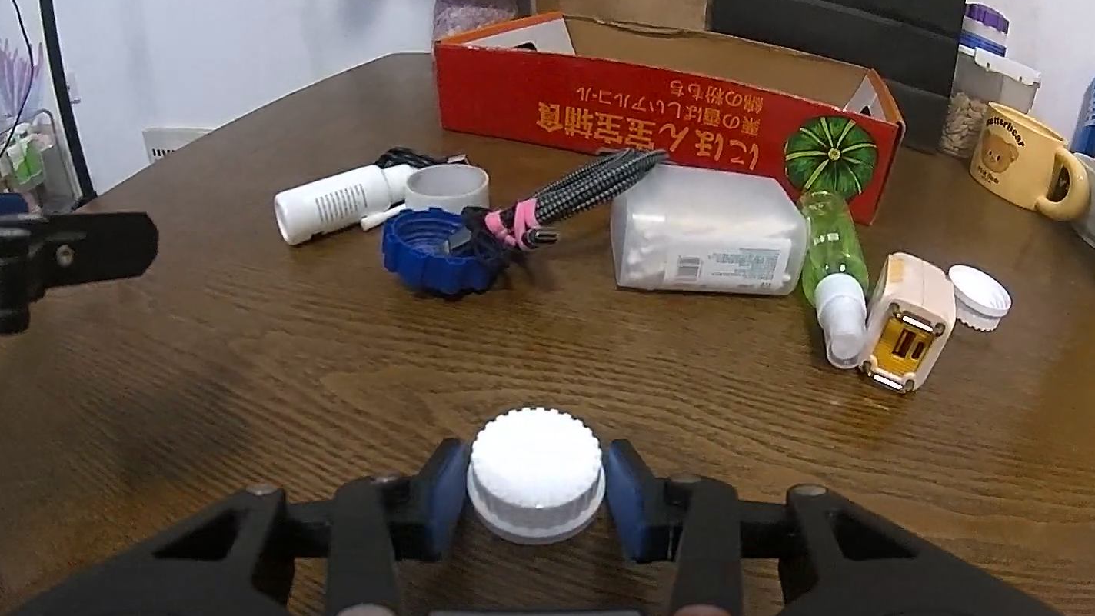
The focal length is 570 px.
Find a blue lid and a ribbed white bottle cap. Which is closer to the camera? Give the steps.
Blue lid: pixel (436, 251), depth ~ 25.3 cm
Ribbed white bottle cap: pixel (536, 474), depth ~ 14.0 cm
Depths: 14.0 < 25.3
Closer: ribbed white bottle cap
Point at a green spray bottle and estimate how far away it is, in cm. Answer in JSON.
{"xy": [832, 255], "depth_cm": 23.5}
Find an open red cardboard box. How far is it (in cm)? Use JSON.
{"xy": [659, 109], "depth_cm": 34.8}
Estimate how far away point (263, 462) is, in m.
0.175
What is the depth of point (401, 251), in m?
0.237
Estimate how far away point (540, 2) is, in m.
0.612
